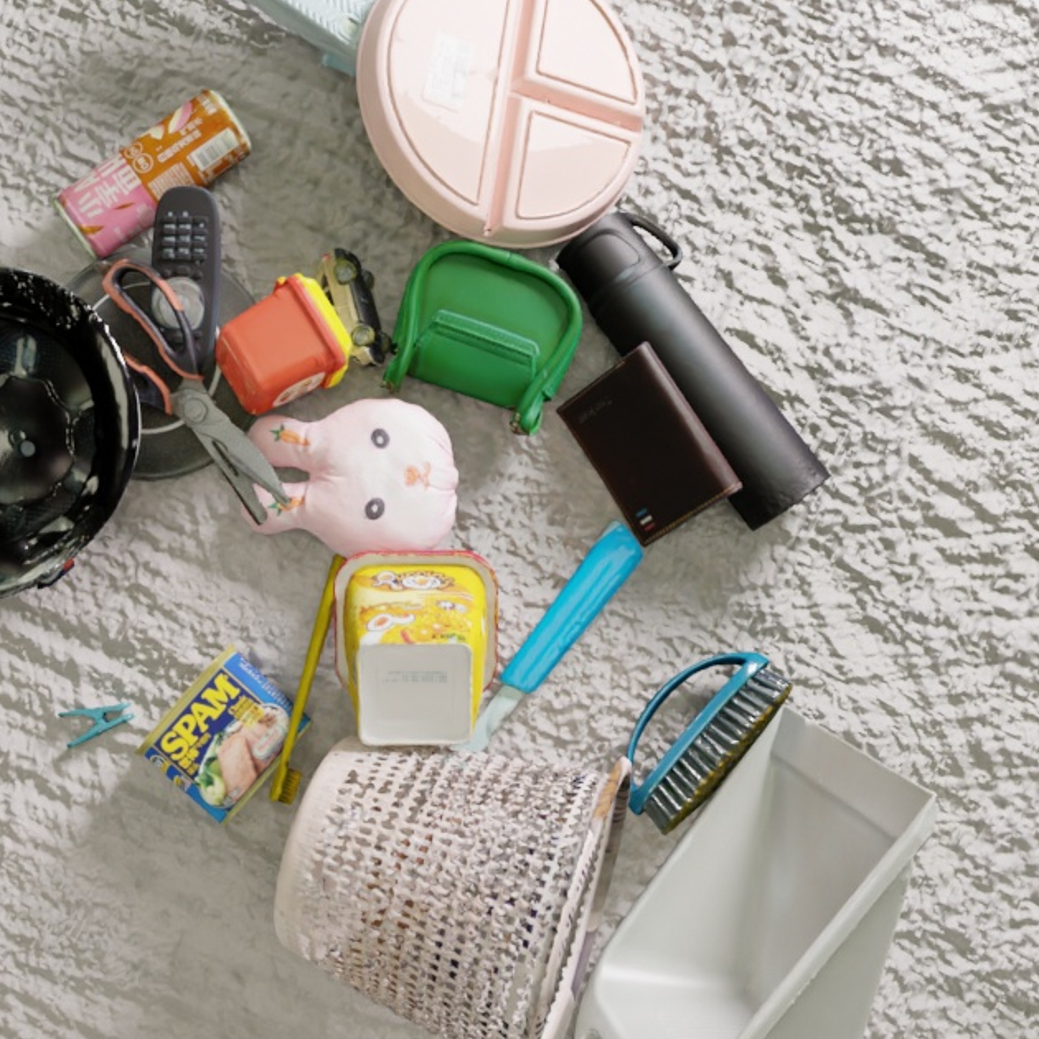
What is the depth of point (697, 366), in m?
1.050
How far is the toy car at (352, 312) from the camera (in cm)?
111.3
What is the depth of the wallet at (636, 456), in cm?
107.6
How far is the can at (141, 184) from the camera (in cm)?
112.4
